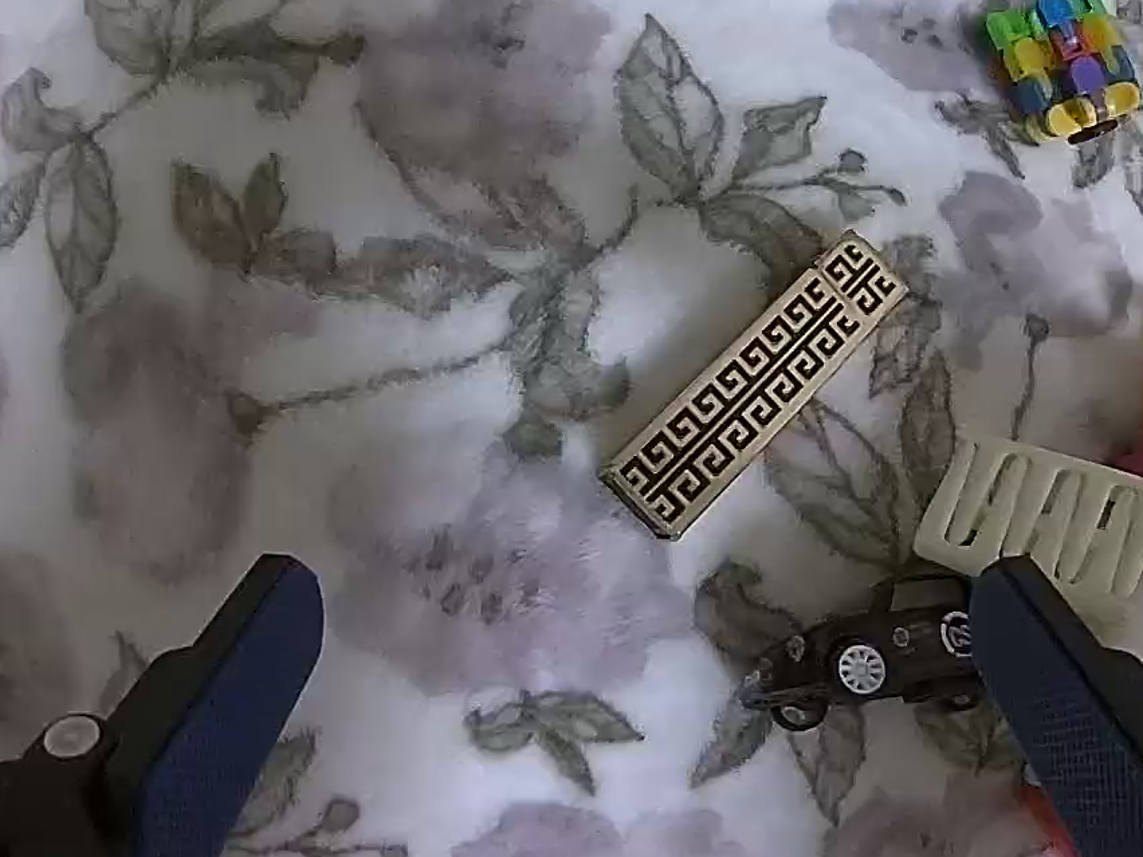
Tell me the width of the gold-and-black patterned bar seen at <750, 386> in the real world. -> 0.020 m
i need the depth for the black toy car seen at <868, 652> -> 0.142 m
How much distance separates the camera from the multicoloured block toy seen at <1064, 59>? -> 0.192 m
Distance from the cream clip seen at <1043, 508> to the black toy car seen at <868, 652>? -> 0.047 m
